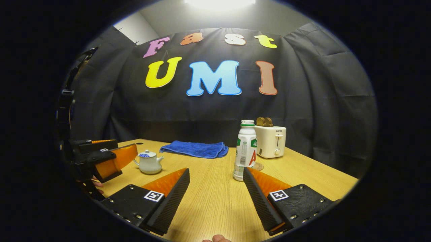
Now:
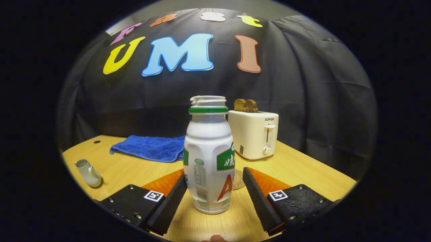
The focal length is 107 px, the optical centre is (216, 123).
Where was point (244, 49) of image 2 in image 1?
[264, 75]
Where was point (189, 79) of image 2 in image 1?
[224, 101]
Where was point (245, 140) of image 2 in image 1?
[262, 145]
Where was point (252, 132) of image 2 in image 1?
[267, 139]
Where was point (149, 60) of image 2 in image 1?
[191, 82]
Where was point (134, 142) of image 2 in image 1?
[181, 145]
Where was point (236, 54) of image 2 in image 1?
[257, 80]
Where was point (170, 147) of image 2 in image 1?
[212, 148]
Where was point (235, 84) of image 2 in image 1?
[258, 105]
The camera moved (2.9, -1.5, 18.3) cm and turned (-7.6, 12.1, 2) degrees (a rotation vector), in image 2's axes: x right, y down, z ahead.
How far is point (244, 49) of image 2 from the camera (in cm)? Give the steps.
Match in image 1: (264, 75)
Lens distortion: too large to triangulate
Estimated depth ≈ 44.1 cm
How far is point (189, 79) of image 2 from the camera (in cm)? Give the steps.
Match in image 1: (224, 101)
Lens distortion: too large to triangulate
Estimated depth ≈ 43.2 cm
